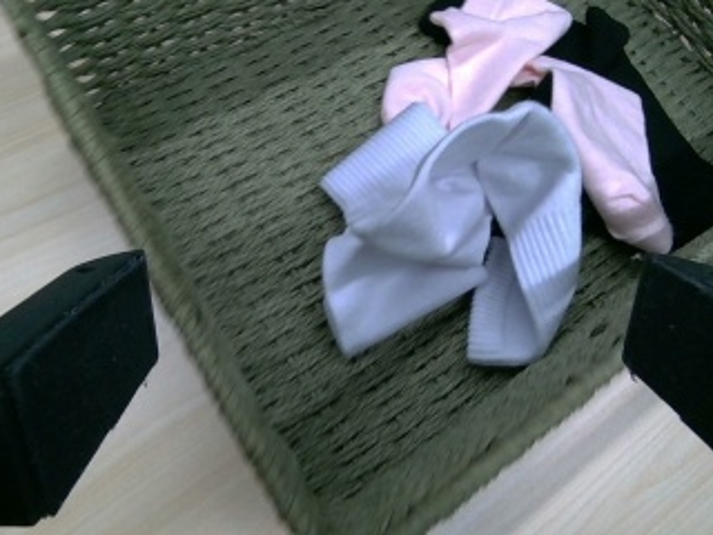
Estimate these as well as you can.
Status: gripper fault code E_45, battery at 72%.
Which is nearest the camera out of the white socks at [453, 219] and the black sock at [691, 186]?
the white socks
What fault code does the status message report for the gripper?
Fault code E_45
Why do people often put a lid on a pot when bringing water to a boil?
A lid traps heat, so the water boils sooner.
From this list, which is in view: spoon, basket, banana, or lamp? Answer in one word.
Basket
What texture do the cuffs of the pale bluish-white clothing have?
They have a ribbed texture of raised parallel lines.
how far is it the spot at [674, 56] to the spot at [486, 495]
322mm
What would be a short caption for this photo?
Socks in a green container
